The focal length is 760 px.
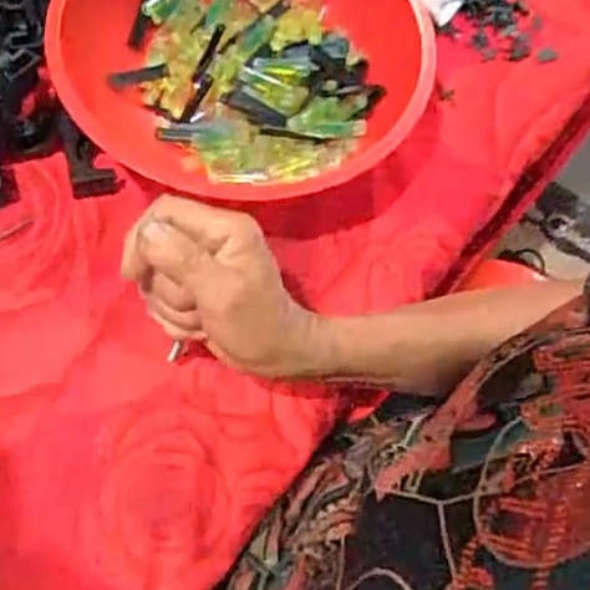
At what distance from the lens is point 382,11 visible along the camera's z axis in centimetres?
54.8

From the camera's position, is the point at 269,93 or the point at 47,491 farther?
the point at 269,93

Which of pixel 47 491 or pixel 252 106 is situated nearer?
pixel 47 491

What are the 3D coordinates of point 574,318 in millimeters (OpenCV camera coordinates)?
(116, 9, 339)

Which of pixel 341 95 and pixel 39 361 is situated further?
pixel 341 95

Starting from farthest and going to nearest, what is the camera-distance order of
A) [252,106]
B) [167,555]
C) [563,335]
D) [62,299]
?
[252,106] > [62,299] > [167,555] > [563,335]

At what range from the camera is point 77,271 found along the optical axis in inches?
18.64

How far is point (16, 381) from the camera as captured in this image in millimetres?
441

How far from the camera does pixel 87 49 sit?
495mm

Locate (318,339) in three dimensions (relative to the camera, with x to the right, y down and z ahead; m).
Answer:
(0.011, 0.023, 0.406)

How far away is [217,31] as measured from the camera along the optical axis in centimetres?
54.7

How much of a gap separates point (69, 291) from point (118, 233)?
55mm

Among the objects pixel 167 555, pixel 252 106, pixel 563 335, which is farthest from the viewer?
pixel 252 106

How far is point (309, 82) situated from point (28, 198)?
0.699ft

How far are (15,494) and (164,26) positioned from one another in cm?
35.1

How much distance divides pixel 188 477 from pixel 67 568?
0.270ft

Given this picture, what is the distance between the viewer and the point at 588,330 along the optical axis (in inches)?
12.48

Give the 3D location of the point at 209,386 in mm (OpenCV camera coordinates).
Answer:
(-53, 56, 461)

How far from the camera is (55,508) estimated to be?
421mm

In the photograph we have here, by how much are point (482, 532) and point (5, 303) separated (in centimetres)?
31.6

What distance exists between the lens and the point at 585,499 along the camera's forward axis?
0.813 ft

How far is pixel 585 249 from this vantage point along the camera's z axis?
36.36 inches
